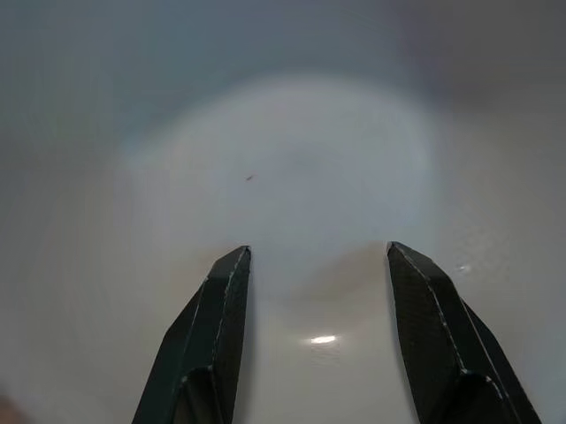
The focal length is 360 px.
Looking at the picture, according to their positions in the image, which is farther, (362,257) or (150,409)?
(362,257)

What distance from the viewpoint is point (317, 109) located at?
0.11 m

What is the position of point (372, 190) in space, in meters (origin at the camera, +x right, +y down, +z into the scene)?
(0.026, -0.007, 0.112)

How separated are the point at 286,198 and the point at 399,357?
5.7 cm

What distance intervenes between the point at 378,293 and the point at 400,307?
0.069 ft

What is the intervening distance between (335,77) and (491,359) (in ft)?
0.27

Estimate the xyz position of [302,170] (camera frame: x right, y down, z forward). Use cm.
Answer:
(0.4, -1.3, 11.0)

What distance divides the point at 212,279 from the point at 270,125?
0.170 ft

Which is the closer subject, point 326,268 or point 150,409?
point 150,409

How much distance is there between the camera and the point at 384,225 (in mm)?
112

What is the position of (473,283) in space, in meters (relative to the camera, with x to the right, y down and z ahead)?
(0.051, 0.020, 0.101)

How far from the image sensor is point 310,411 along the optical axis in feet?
0.31

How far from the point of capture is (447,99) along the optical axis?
107 mm

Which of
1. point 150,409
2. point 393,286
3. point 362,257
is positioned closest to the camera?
point 150,409

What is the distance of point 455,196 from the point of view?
10.7 cm

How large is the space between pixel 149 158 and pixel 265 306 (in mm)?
56

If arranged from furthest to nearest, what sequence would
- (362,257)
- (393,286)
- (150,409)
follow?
(362,257), (393,286), (150,409)

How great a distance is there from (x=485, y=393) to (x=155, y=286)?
0.08m

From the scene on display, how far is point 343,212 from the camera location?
0.11 meters

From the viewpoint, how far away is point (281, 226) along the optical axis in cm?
11.1

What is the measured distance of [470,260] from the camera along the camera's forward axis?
0.341 ft

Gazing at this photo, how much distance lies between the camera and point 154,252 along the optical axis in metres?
0.11
